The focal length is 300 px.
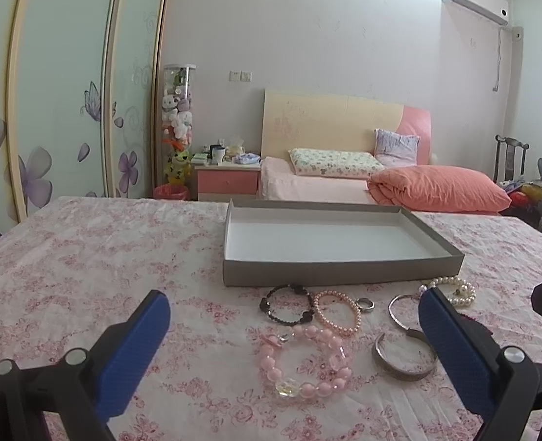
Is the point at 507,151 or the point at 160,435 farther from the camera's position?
the point at 507,151

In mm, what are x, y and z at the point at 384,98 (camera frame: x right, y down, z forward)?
(975, -1059, 2332)

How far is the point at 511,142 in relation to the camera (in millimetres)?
2044

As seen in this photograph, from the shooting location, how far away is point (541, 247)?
1.534 ft

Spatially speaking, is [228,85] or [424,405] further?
[228,85]

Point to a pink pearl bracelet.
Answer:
[339,327]

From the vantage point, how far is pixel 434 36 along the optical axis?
210.8cm

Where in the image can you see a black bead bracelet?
[267, 306]

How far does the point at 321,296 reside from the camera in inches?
13.21

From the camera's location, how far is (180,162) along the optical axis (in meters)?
2.169

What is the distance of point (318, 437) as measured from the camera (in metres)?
0.171

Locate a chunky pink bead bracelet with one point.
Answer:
[267,368]

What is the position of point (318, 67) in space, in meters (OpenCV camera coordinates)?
(0.370, -1.245, 2.205)

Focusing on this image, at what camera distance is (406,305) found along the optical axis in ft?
1.041

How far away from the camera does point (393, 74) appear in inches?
88.52

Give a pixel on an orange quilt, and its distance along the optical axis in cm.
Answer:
(438, 186), 129.3 cm

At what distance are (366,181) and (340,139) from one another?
0.564m

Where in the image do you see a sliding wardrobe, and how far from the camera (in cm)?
(51, 85), 88.0 cm

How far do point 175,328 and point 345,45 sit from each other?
2.530 meters

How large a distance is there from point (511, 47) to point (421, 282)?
3626 millimetres

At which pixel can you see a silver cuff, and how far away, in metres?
[400, 372], 0.219 metres

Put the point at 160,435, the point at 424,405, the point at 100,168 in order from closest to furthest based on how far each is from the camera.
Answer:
the point at 160,435, the point at 424,405, the point at 100,168

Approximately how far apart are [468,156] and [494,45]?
1325 mm
